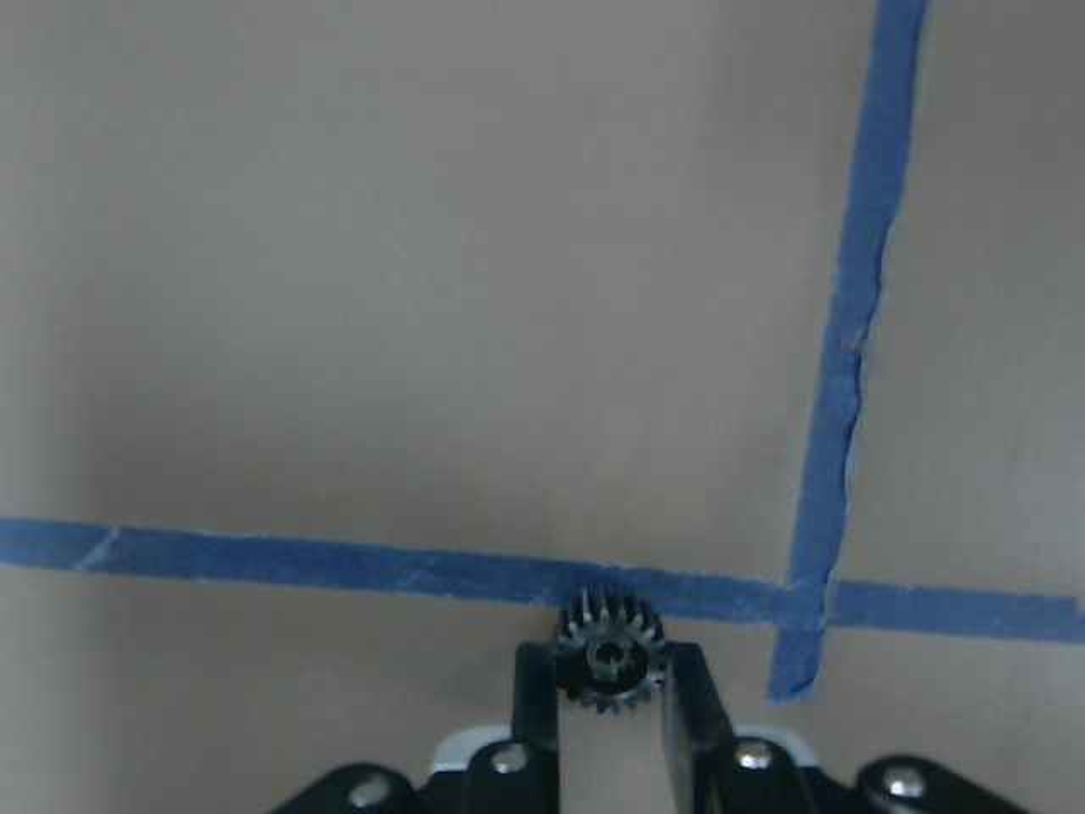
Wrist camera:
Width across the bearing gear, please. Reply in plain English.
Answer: A grasp on the bearing gear requires a jaw opening of about 0.8 in.
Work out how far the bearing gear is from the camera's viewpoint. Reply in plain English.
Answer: The estimated depth of the bearing gear from the camera is 5.8 in.
